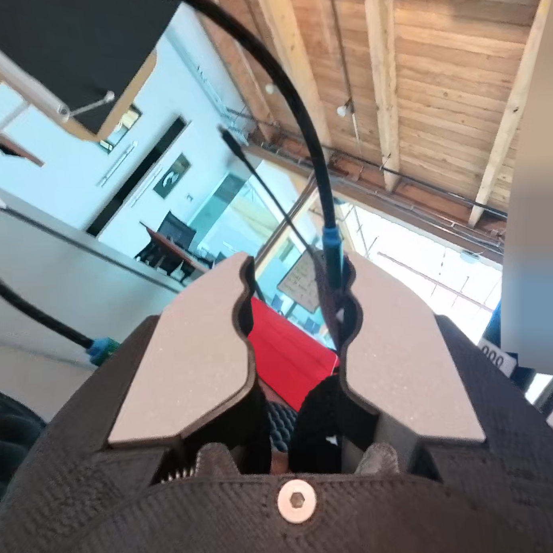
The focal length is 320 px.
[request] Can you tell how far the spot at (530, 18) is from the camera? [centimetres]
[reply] About 212.4 cm
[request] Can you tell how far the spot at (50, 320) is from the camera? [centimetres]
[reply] About 23.0 cm
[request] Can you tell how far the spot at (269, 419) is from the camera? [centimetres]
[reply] About 29.0 cm
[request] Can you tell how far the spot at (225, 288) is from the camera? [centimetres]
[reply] About 10.5 cm
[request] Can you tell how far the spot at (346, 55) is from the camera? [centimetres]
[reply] About 348.4 cm
